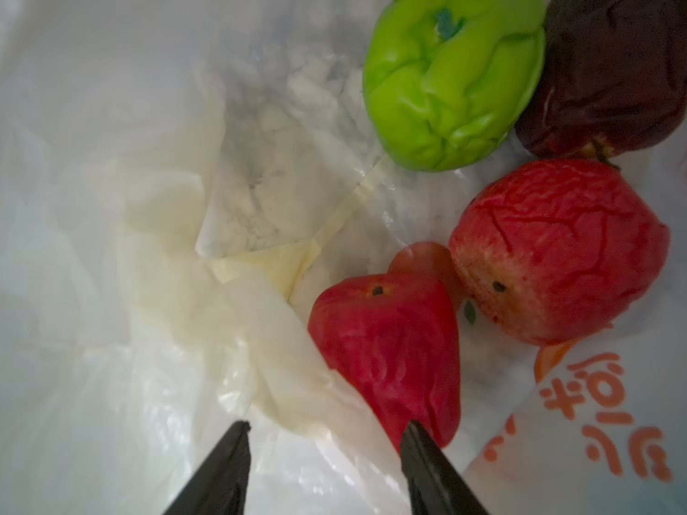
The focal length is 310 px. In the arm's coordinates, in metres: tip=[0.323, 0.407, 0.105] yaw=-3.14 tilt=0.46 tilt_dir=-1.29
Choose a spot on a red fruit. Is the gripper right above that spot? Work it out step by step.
Red fruit: pixel (558, 242)
Spot straight below the gripper: (347, 356)
Offset right in the picture ≈ 0.080 m
Offset up in the picture ≈ 0.060 m
Picture right, in the arm's axes = (cos(yaw), sin(yaw)) = (cos(-3.14), sin(-3.14)) = (-1.000, -0.002)
Picture up, in the arm's axes = (-sin(yaw), cos(yaw)) = (0.002, -1.000)
Move = offset right * picture right + offset up * picture up = 0.080 * (-1.000, -0.002) + 0.060 * (0.002, -1.000) = (-0.080, -0.060) m
Target = tip + move = (0.323, 0.407) + (-0.080, -0.060) = (0.243, 0.347) m
Length of the move = sqrt((-0.080)^2 + (-0.060)^2) = 0.100 m
Lined up (within 0.02 m)? 0.100 >= 0.02, so no
